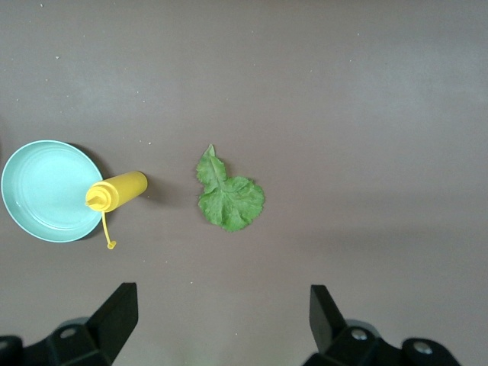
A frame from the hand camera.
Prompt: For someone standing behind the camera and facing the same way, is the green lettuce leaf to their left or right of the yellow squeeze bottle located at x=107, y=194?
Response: Right

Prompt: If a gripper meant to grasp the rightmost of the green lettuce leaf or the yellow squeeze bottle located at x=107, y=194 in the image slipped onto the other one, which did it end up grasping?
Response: The yellow squeeze bottle

